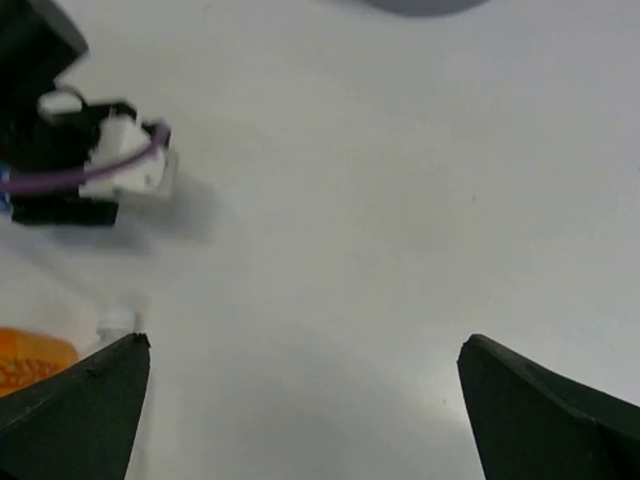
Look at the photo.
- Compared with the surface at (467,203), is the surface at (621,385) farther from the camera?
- Nope
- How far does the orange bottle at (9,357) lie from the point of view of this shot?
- 40.8 cm
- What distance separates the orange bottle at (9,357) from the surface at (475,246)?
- 39.2 cm
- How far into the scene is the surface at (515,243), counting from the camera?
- 41.9 cm
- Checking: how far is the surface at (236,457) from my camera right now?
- 41.3 cm
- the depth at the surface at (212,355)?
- 44.9 cm
